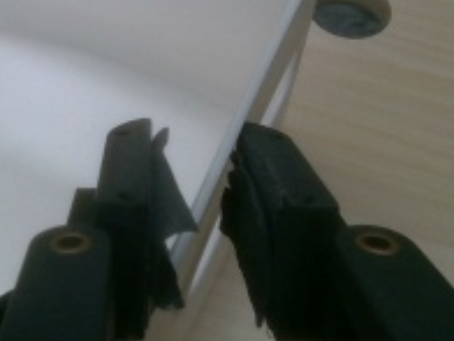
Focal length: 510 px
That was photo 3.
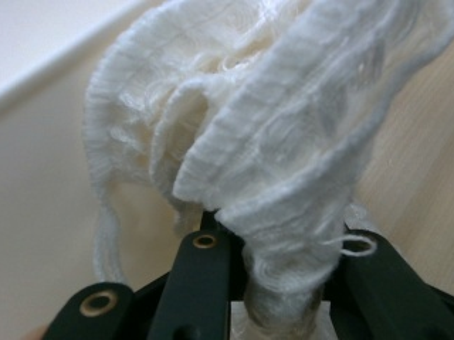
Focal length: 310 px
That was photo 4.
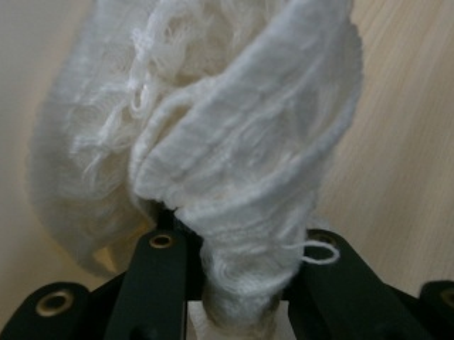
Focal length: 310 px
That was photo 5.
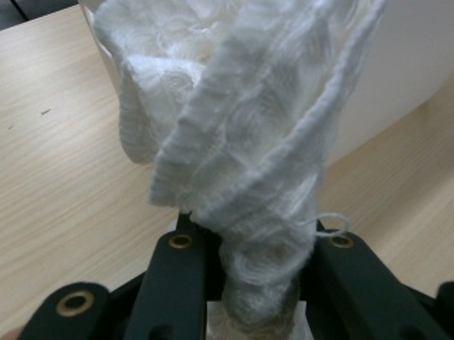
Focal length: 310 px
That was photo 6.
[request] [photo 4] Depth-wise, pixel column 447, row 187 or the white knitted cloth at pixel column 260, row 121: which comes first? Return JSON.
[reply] {"value": "white knitted cloth at pixel column 260, row 121"}
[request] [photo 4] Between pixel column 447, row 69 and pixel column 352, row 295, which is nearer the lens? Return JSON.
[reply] {"value": "pixel column 352, row 295"}
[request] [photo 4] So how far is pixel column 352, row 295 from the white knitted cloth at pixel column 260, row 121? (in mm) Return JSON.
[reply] {"value_mm": 41}
